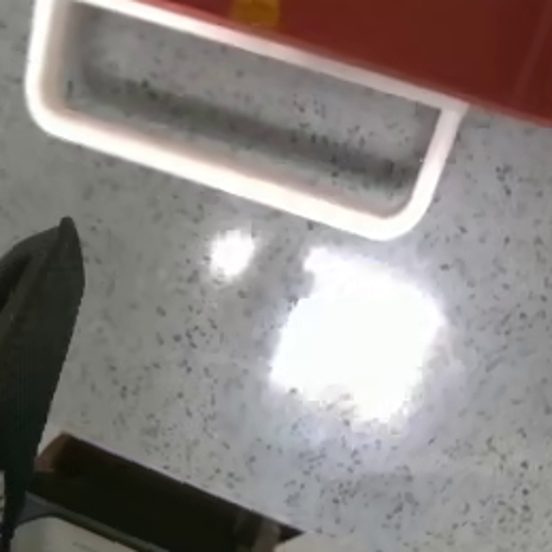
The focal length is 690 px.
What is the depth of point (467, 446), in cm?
29.6
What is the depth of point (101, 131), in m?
0.245
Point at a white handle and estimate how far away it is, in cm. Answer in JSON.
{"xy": [169, 156], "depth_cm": 24.2}
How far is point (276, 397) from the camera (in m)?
0.306
